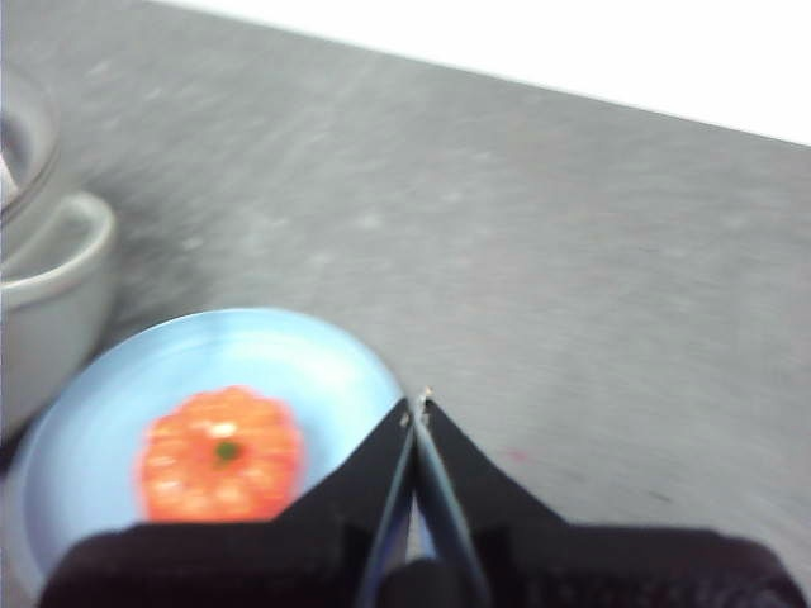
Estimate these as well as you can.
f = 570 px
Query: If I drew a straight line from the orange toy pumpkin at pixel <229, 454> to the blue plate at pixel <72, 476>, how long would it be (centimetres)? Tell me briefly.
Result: Around 10.3 cm.
